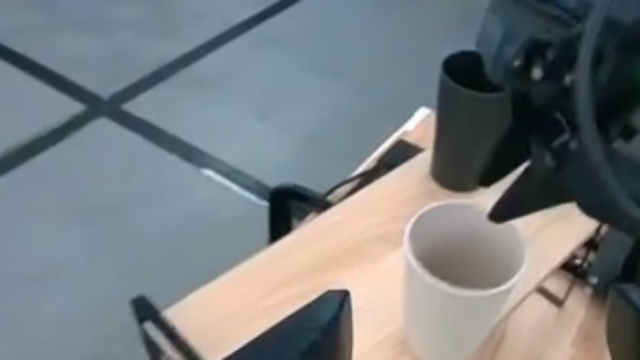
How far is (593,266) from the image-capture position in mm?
723

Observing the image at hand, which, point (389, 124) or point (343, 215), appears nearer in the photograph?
point (343, 215)

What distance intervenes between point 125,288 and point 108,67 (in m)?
1.090

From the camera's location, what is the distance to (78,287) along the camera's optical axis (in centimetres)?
176.9

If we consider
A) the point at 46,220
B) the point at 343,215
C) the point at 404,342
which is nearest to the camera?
the point at 404,342

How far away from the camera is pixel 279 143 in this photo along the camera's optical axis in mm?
2218

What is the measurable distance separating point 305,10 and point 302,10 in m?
0.017

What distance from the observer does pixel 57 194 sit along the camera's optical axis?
202.3cm

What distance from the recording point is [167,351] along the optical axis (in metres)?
0.489

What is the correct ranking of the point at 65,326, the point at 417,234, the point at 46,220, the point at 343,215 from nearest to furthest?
the point at 417,234
the point at 343,215
the point at 65,326
the point at 46,220

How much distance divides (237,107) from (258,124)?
0.422ft

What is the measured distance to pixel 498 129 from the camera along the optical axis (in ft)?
1.886

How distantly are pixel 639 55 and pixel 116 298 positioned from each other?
1.649 metres

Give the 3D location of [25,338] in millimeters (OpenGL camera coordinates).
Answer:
(-727, -399, -1652)

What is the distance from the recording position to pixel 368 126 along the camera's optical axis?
2305 mm

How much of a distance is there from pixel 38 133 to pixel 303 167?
89.2 centimetres

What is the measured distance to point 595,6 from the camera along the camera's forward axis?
0.262 m

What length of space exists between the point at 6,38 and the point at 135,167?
3.141 feet

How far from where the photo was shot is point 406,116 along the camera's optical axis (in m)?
2.351

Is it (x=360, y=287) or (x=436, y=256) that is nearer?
(x=436, y=256)

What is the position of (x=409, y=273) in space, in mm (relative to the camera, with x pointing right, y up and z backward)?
(63, -65, -420)

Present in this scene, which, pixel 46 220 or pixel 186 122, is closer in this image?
pixel 46 220

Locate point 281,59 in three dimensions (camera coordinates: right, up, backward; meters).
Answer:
(-0.147, 0.493, -2.605)
